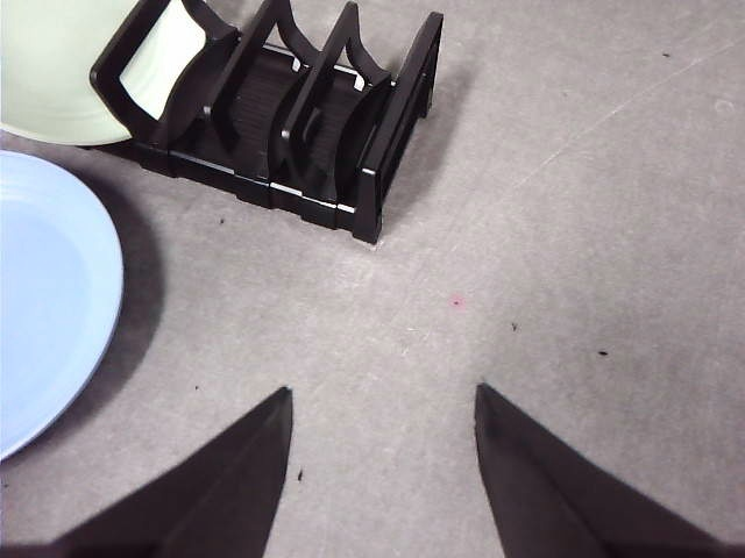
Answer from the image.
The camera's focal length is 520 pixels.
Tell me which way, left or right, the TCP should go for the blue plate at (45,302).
From what I can see, left.
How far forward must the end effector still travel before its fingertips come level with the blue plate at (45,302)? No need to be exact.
Roughly 18 cm.
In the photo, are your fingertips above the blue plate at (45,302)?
No.
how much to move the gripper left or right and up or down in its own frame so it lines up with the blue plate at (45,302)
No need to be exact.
You'd move 20 cm left and 6 cm down.
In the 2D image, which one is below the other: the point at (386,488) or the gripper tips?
The point at (386,488) appears below the gripper tips in the 2D image.
